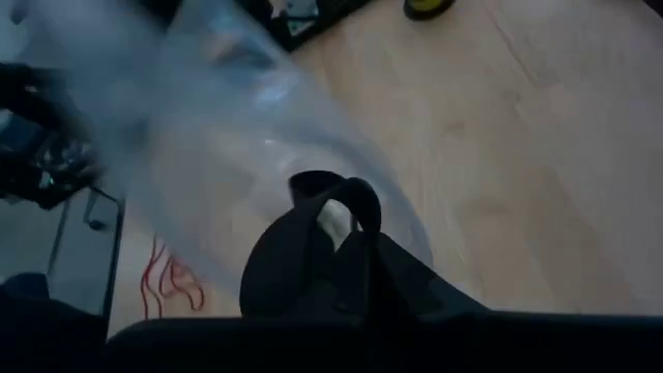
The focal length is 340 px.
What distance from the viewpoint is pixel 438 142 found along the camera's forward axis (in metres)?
0.34

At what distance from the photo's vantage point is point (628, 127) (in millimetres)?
262

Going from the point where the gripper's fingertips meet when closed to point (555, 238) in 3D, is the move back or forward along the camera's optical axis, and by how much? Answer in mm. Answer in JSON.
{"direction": "forward", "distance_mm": 149}

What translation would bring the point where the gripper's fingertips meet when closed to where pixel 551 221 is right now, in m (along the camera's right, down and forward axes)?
(0.161, 0.008, 0.155)

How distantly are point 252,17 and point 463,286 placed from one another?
1.410 ft

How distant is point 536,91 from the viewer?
308mm

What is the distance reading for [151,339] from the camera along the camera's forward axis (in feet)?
0.12

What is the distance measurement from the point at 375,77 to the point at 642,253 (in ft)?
0.99

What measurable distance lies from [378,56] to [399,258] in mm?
387

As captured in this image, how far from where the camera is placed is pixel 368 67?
16.61 inches

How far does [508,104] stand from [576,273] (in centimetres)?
16.0

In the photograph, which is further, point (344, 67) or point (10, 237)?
point (10, 237)

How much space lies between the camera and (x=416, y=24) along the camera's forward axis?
0.41 metres

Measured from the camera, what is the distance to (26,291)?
43.07 inches

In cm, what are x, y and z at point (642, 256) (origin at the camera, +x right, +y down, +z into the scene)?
(21.2, 4.7, 23.0)

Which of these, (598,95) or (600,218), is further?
(598,95)

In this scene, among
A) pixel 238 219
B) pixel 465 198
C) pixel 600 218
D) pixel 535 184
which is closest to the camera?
pixel 600 218

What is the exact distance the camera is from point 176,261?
0.46 metres

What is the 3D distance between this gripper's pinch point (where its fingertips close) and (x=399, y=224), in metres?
0.22

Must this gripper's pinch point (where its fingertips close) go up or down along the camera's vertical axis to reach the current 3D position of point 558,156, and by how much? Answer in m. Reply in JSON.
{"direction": "up", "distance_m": 0.044}

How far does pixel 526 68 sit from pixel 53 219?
3.01 m

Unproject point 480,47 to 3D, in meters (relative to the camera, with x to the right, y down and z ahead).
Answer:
(0.154, -0.149, 0.354)

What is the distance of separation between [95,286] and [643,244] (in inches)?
87.57

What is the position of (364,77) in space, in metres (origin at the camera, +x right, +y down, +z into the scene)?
(0.037, -0.138, 0.420)

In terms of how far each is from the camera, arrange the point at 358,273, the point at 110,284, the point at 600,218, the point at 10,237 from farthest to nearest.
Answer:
the point at 10,237
the point at 110,284
the point at 600,218
the point at 358,273

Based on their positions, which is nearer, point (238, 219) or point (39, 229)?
point (238, 219)

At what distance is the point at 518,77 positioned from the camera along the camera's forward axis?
32.2 cm
